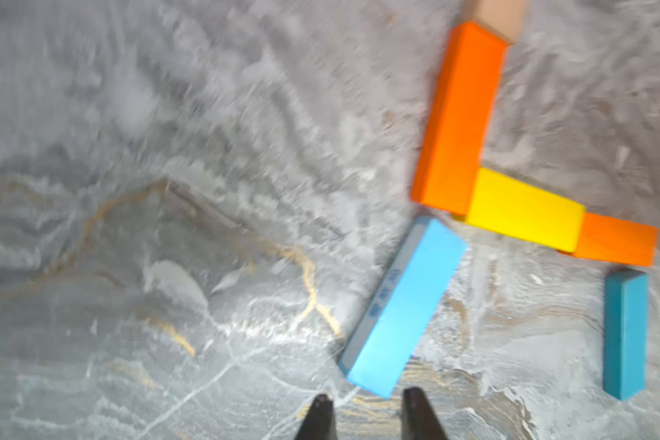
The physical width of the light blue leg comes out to thirty-two millimetres.
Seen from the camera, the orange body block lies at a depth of two hundred forty-two millimetres.
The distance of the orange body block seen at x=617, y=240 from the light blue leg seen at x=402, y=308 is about one hundred sixty-eight millimetres.
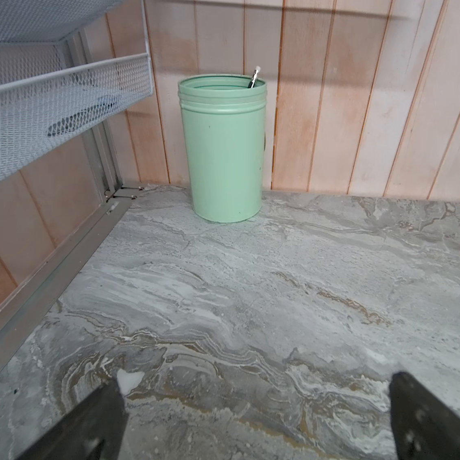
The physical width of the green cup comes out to ninety-nine millimetres.
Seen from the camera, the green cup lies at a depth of three hundred twenty-eight millimetres.
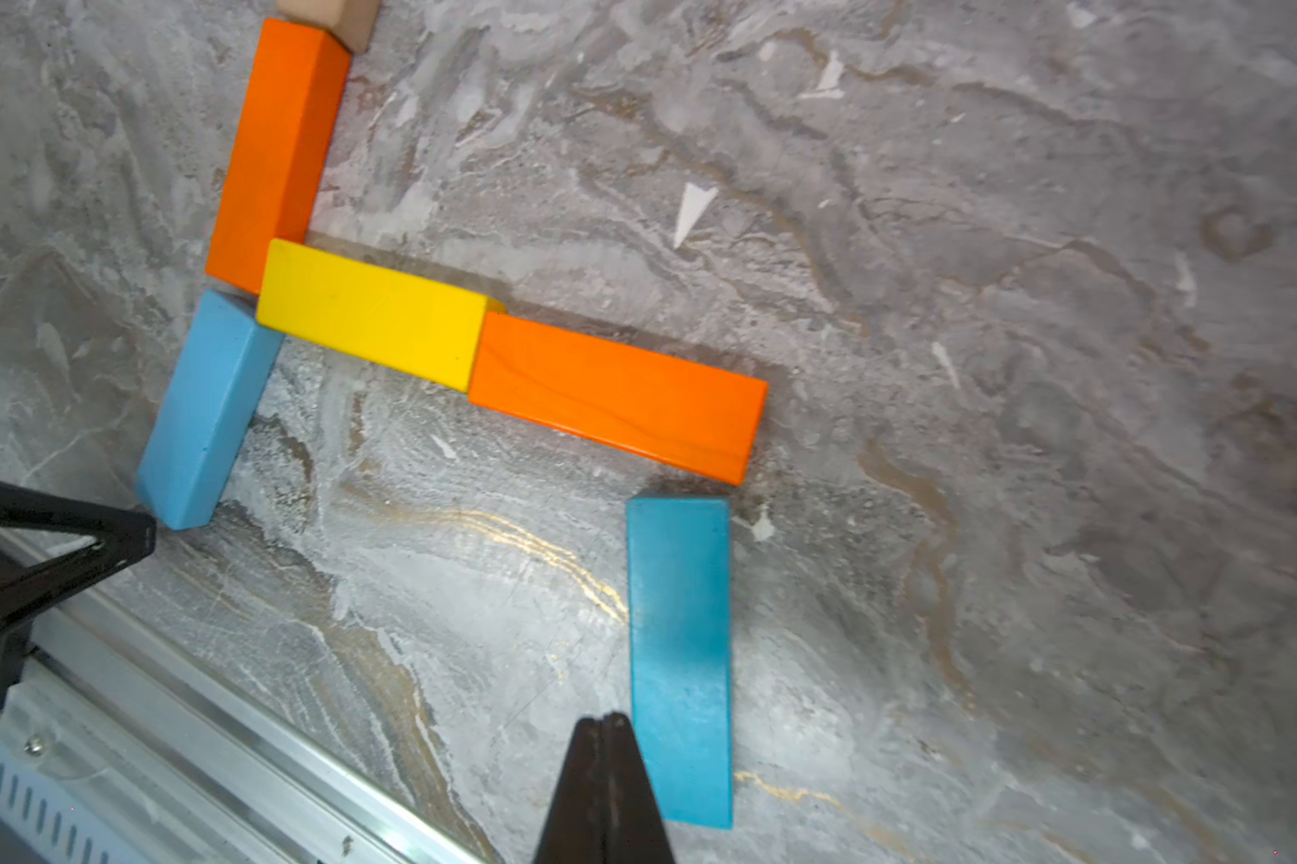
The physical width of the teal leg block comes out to thirty millimetres.
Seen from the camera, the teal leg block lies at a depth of one hundred fifty millimetres.
